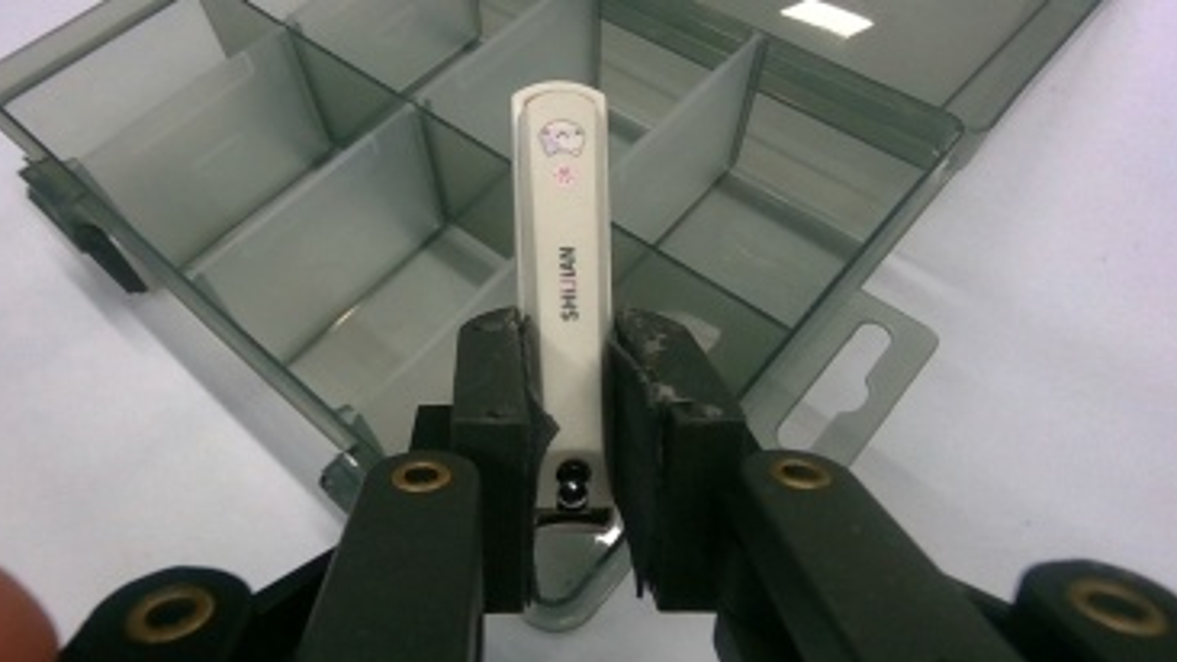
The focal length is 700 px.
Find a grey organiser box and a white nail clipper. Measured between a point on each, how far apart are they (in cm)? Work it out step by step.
Grey organiser box: at (258, 136), depth: about 18.5 cm
White nail clipper: at (557, 107), depth: about 9.9 cm
Offset across the image: about 7.9 cm
Depth offset = 18.5 - 9.9 = 8.6 cm
Straight-line distance = sqrt(offset across the image^2 + depth offset^2) = sqrt(7.9^2 + 8.6^2) = 11.7 cm
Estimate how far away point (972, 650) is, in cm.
5.2
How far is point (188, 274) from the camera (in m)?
0.137
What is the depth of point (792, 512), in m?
0.067
